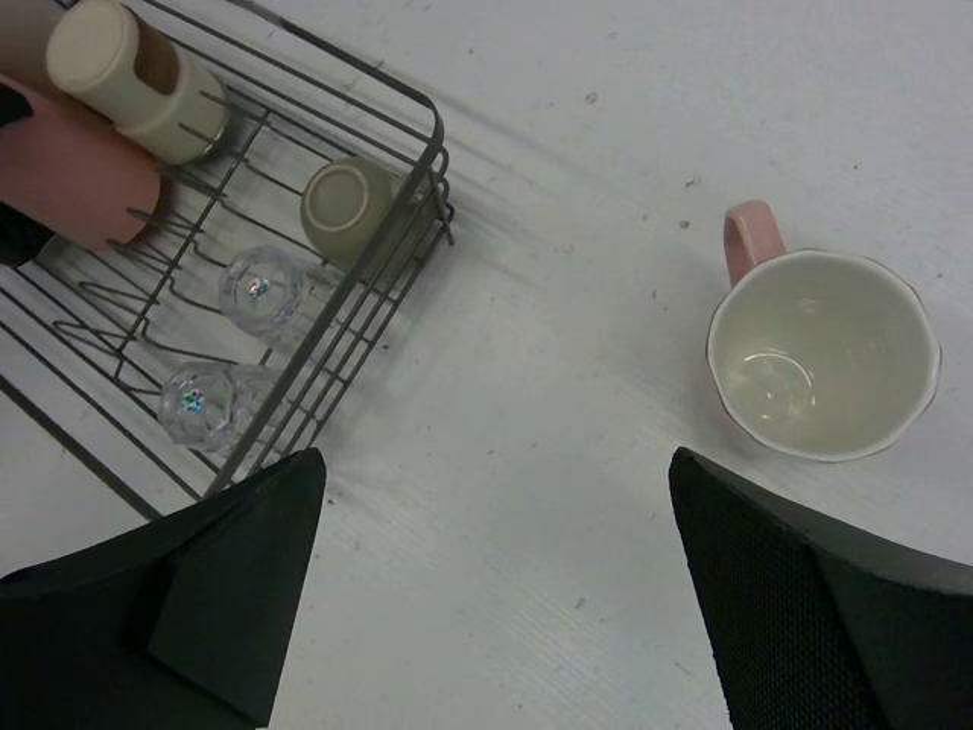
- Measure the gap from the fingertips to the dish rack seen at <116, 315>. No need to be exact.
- 43 cm
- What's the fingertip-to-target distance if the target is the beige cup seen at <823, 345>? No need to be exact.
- 19 cm
